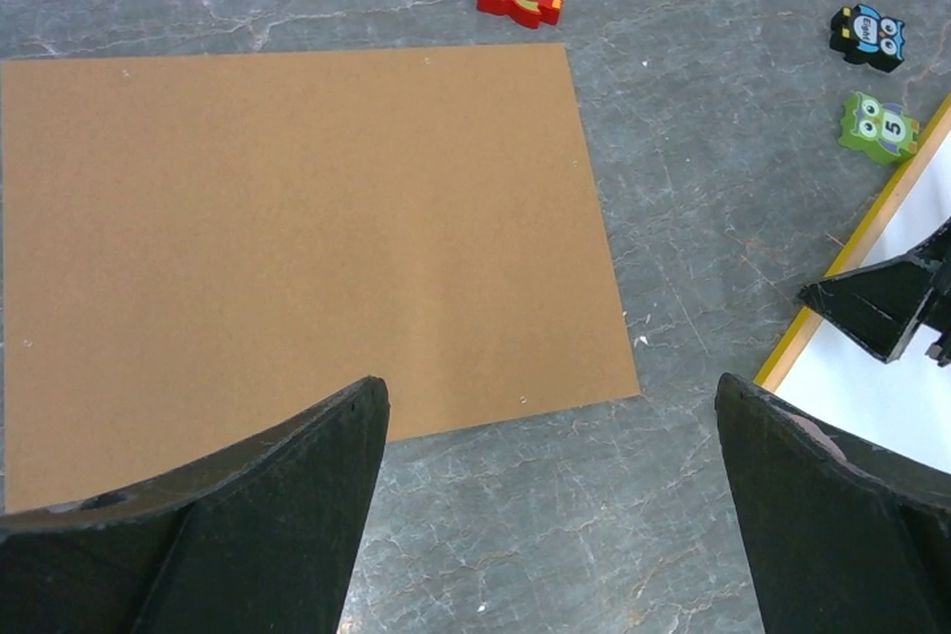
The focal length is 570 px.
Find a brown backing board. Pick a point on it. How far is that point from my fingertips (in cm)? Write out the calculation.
Where the fingertips would meet: at (549, 390), depth: about 14.9 cm
Brown backing board: at (292, 225), depth: about 40.5 cm
Ahead = object depth - fingertip depth = 40.5 - 14.9 = 25.6 cm
Right of the fingertips: about -18.6 cm
Down from the fingertips: about -8.5 cm
Straight-line distance = sqrt(ahead^2 + right^2 + down^2) = sqrt(25.6^2 + (-18.6)^2 + (-8.5)^2) = 32.8 cm
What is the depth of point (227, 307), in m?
0.384
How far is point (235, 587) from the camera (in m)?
0.078
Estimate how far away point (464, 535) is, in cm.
38.6
